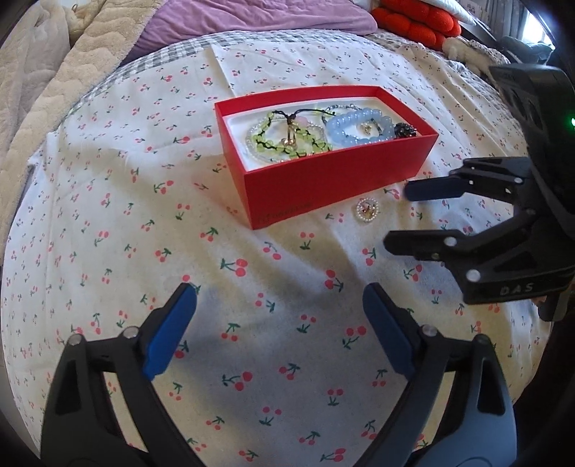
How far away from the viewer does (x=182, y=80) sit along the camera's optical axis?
0.245m

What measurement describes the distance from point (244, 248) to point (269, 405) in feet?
0.343

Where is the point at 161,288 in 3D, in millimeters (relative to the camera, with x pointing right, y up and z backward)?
(-80, -42, -133)

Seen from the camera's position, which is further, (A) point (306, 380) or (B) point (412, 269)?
(B) point (412, 269)

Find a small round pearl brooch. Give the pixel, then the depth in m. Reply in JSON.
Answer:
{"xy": [367, 209], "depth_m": 0.169}

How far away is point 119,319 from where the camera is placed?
121mm

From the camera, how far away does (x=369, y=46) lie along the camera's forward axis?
348mm

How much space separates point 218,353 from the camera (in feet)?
0.380

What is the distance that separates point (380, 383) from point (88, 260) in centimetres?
24.7

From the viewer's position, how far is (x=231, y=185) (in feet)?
0.600

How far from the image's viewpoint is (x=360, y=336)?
0.407 ft

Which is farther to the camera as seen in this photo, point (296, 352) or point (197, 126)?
point (197, 126)

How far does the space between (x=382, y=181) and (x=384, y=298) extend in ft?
0.391

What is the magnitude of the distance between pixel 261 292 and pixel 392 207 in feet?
0.420

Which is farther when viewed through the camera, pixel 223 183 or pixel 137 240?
pixel 223 183

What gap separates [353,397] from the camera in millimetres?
102

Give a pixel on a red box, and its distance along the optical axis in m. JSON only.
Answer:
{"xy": [337, 181], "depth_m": 0.149}

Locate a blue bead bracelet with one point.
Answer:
(359, 125)

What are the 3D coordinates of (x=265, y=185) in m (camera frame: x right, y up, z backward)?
(-0.007, 0.024, -0.125)

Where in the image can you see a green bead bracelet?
[289,141]

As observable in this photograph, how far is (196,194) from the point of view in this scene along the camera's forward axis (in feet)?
0.519
